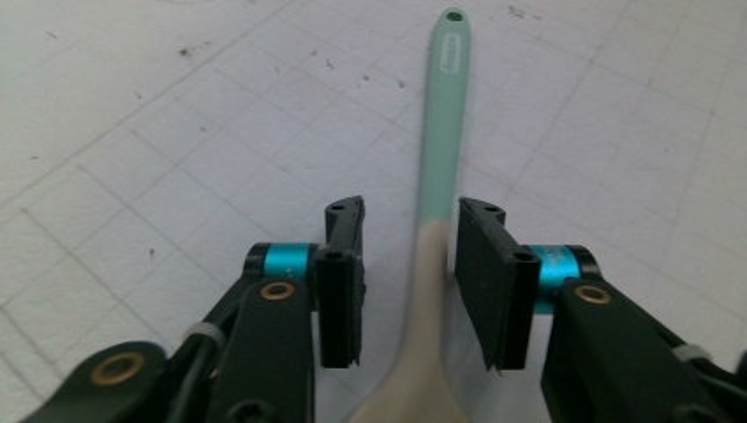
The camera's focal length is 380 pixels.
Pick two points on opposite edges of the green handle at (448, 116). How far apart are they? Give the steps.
Physical size ~ 1.3 cm
Opposite edges: (425, 114), (462, 118)
Apparent size = sqrt((462 - 425)**2 + (118 - 114)**2) = 37 px
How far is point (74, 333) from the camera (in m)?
0.10
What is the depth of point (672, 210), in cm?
12.5
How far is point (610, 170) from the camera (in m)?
0.13
